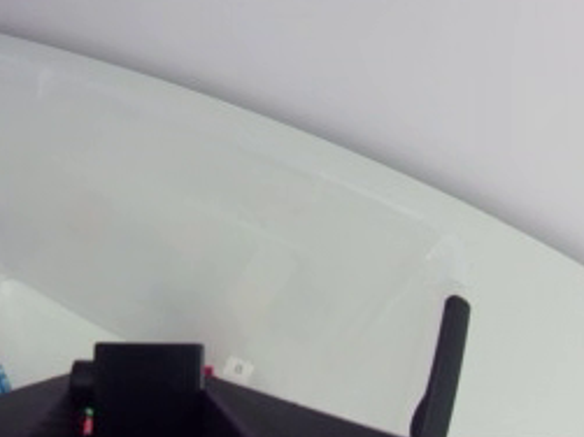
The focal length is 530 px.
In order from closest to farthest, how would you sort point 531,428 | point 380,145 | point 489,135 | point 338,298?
point 338,298 < point 531,428 < point 489,135 < point 380,145

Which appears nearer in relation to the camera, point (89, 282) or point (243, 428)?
point (243, 428)

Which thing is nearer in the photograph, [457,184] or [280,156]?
[280,156]

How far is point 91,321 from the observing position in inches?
13.39

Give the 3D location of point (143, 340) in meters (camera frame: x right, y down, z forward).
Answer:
(-0.097, 0.082, 0.335)

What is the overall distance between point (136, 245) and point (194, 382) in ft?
0.661

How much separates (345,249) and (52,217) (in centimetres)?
17.0

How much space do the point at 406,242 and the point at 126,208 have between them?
0.462ft

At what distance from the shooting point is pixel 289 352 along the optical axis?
29.4cm

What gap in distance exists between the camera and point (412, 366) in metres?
0.189

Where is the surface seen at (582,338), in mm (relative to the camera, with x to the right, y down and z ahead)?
(289, 105, 448)

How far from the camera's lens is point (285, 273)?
258 mm

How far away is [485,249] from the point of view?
1.593 feet

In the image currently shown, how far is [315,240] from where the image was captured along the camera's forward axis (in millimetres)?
241

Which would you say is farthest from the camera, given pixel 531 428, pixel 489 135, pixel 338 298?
pixel 489 135

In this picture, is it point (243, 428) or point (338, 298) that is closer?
point (243, 428)

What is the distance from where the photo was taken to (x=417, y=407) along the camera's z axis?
0.164 m

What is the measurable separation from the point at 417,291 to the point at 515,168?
0.336m

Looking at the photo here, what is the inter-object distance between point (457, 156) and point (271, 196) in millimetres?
334

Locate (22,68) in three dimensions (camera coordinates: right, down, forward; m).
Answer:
(-0.131, -0.078, 0.233)

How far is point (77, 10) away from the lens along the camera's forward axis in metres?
0.522

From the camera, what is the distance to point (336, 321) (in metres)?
0.267

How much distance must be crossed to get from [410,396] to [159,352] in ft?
0.377
